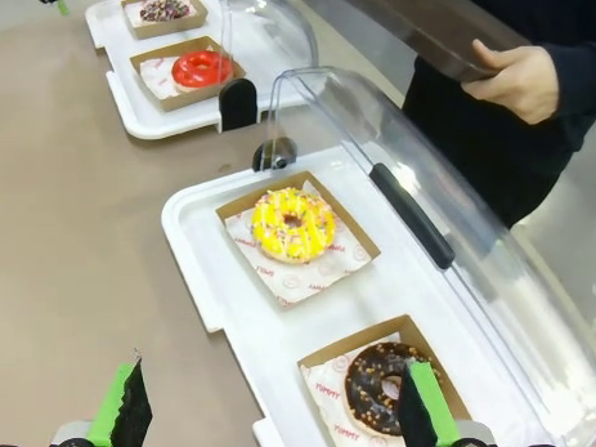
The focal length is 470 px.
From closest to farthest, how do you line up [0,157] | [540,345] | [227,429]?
1. [540,345]
2. [227,429]
3. [0,157]

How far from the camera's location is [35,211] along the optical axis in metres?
0.519

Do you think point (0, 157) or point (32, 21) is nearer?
point (0, 157)

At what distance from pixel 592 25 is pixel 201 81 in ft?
1.759

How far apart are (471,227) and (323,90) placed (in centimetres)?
18.7

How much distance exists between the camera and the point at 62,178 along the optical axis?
0.557m

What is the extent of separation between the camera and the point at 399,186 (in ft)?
1.086

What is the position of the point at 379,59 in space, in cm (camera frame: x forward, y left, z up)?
(247.0, -45.8, 90.8)

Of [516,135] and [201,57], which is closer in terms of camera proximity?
[516,135]

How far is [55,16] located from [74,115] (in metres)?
0.379

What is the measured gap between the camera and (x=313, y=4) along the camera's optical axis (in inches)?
111.18

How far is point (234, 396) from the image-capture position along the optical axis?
419 millimetres

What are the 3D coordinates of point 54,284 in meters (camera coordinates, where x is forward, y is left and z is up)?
(0.465, 0.268, -0.065)

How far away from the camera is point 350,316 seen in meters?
0.480

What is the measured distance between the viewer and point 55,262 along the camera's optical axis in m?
0.481

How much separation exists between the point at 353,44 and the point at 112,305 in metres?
2.413

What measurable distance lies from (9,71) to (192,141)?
41.4 centimetres

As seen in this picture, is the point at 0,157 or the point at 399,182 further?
the point at 0,157

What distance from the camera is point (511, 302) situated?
0.982ft

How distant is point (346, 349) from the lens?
44.0 centimetres

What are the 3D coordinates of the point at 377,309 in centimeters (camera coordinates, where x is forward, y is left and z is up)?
(48.8, -8.6, -9.1)

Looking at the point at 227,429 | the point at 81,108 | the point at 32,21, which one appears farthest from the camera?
the point at 32,21

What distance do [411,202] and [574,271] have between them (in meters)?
1.818
